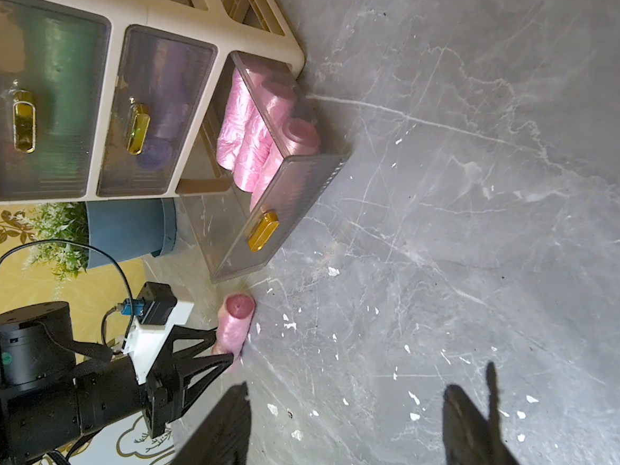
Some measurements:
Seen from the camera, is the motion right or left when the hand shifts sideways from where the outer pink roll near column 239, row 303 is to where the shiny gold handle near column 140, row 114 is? left
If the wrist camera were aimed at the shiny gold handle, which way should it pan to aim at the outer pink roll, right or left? right
